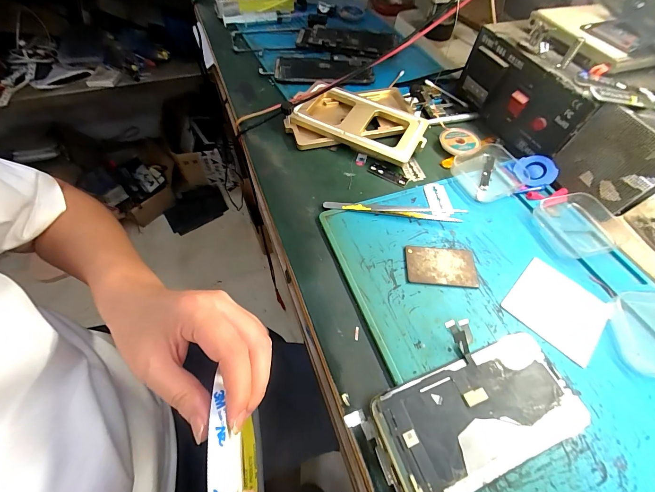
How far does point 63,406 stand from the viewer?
0.227 metres

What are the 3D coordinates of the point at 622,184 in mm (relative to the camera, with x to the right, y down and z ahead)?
(268, -56, 268)

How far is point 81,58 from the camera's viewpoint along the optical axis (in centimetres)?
81.1

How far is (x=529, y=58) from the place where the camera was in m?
0.298

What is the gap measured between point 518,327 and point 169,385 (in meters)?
0.258

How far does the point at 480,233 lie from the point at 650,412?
16.6cm

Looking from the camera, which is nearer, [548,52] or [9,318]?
[9,318]

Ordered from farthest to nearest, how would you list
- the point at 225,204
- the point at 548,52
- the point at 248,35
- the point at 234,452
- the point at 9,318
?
the point at 225,204
the point at 248,35
the point at 548,52
the point at 9,318
the point at 234,452

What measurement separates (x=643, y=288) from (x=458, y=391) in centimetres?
19.6

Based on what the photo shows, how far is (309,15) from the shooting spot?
1.601 ft

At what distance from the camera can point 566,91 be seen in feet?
0.891

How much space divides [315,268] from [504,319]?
0.519 feet

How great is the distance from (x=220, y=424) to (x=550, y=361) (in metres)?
0.234

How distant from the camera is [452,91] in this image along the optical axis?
0.408 m

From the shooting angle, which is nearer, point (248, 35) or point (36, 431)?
point (36, 431)

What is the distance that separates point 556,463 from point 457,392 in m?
0.067

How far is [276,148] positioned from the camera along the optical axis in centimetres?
33.9

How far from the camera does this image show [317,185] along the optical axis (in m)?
0.305

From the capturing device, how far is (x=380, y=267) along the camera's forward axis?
0.255 m

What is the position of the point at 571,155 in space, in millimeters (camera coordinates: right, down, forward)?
(244, -91, 294)

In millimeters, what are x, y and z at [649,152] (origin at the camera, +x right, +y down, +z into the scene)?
(266, -77, 244)

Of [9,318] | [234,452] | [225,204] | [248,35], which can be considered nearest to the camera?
[234,452]
